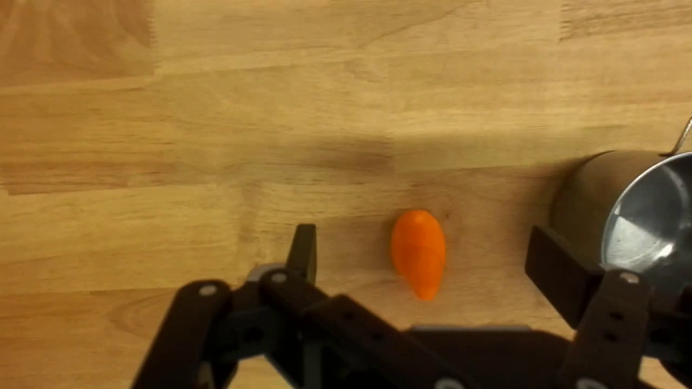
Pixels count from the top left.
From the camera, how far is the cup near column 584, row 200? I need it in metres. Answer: 0.23 m from the camera.
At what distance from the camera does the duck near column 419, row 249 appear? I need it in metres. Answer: Looks like 0.26 m.
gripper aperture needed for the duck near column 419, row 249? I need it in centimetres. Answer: I'd put it at 4 cm.
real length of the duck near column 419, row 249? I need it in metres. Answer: My estimate is 0.06 m.
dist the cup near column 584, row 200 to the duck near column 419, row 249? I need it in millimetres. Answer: About 100 mm apart.
